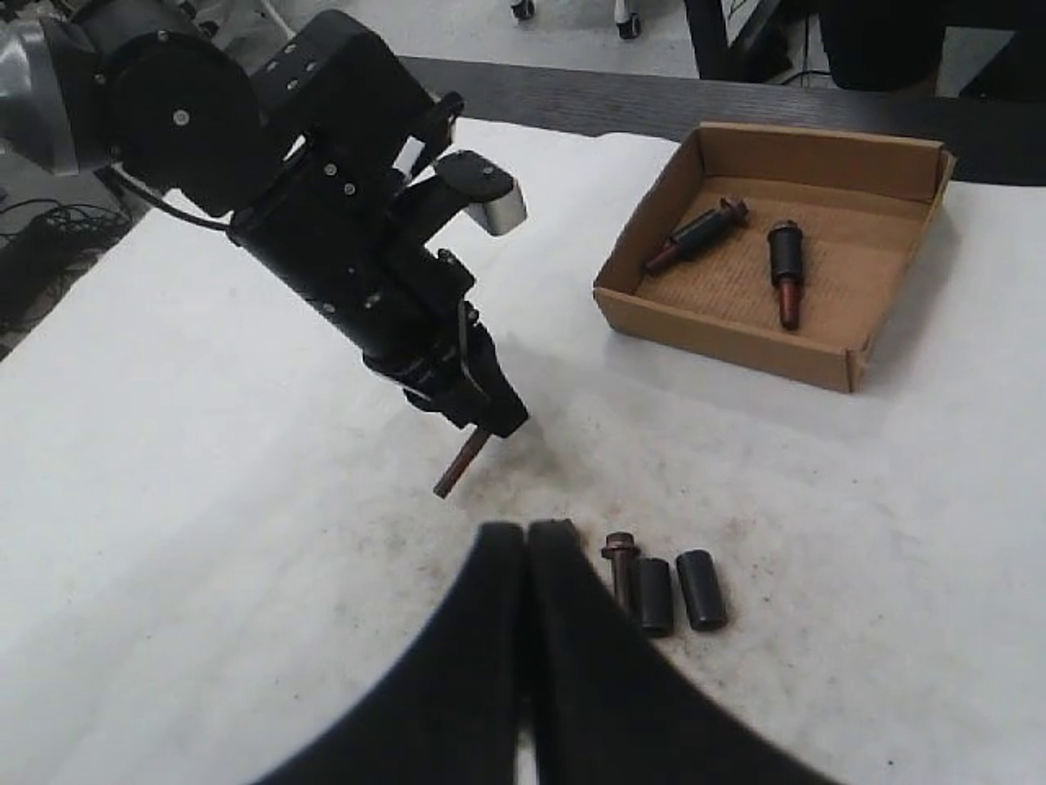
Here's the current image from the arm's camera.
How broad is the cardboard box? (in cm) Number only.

16.0

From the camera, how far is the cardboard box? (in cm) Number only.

50.2

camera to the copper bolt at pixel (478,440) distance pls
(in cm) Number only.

46.1

